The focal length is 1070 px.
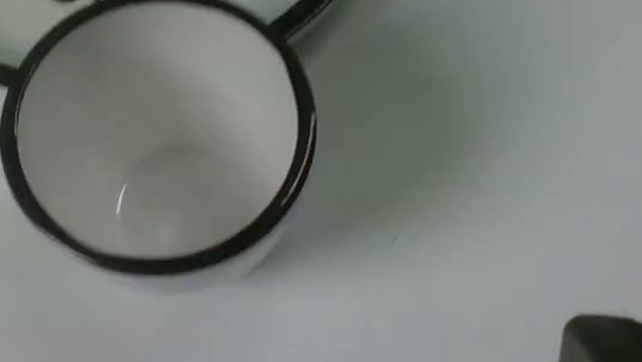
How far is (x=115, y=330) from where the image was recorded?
312 mm

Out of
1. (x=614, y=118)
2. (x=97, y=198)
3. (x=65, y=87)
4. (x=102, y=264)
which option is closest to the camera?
(x=102, y=264)

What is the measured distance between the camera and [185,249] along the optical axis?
31.3 centimetres

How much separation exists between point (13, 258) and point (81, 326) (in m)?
0.030

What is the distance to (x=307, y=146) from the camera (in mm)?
254

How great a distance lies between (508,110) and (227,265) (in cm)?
13.0

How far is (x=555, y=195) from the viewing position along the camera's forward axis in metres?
0.330

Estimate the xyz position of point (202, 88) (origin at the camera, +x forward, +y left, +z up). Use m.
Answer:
(0.295, 0.033, 0.026)

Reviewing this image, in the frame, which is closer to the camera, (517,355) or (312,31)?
(517,355)

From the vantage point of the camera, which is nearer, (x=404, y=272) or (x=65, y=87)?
(x=65, y=87)

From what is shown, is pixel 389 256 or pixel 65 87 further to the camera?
pixel 389 256

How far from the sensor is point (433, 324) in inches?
12.43

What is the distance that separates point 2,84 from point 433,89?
134 mm

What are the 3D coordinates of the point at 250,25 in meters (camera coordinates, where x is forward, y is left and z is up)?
(0.262, 0.017, 0.038)

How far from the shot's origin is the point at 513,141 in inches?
13.21

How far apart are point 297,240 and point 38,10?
113mm

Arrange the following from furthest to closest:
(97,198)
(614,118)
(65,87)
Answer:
(614,118) > (97,198) > (65,87)

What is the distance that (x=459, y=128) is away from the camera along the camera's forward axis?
1.105 feet

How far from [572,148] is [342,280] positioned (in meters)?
0.082

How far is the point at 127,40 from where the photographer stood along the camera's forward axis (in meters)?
0.273

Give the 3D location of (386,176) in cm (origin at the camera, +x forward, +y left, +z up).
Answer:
(33.1, -2.0, 0.2)

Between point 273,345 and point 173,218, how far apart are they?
47 mm

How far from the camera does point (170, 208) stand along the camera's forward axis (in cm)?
31.9
